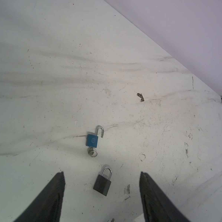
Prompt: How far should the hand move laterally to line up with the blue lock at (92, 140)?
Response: 2.2 cm left

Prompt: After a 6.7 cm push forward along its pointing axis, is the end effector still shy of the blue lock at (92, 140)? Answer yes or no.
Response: yes

